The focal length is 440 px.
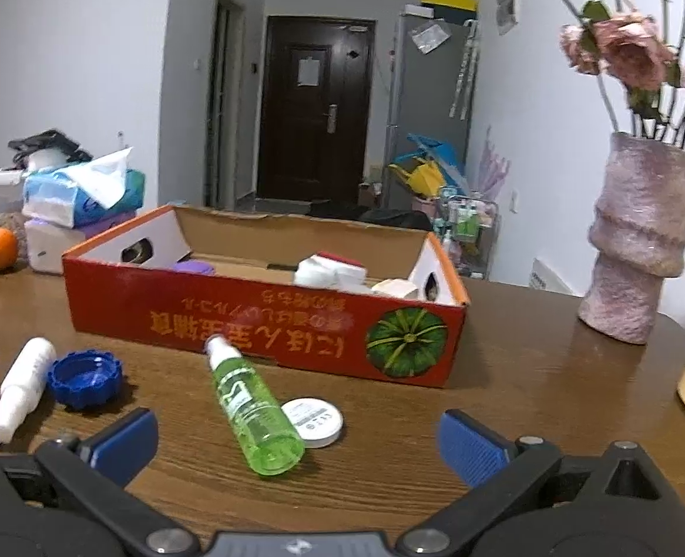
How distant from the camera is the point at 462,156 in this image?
291.2 centimetres

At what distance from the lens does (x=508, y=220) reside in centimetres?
183.9

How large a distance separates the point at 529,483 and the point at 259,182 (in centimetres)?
498.8

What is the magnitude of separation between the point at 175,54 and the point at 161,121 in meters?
0.507

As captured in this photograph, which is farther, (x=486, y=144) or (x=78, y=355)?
(x=486, y=144)

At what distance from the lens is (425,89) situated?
278.3cm

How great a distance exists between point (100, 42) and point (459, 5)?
8.186 feet

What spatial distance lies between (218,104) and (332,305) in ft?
12.538

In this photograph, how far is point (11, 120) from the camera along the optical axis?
2486mm

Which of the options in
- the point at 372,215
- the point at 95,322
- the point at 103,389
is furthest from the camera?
the point at 372,215

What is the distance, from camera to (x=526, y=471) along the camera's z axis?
75 millimetres

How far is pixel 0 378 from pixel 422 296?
0.403 meters

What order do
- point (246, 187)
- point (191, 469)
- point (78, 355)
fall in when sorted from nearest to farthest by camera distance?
point (191, 469) < point (78, 355) < point (246, 187)

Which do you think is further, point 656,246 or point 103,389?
point 656,246

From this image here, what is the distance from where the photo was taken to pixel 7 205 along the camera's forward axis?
0.477m

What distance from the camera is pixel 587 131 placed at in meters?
1.102

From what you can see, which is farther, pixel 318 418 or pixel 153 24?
pixel 153 24

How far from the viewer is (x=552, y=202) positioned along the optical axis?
1.364 m

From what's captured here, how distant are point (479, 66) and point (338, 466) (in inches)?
115.49

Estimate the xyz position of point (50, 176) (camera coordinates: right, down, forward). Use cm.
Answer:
(-33.6, -12.7, 42.0)

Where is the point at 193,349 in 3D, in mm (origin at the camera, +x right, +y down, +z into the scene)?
(-119, 56, 333)

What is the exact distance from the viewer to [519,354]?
1.313ft

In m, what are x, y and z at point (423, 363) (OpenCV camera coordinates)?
(0.061, 0.063, 0.321)
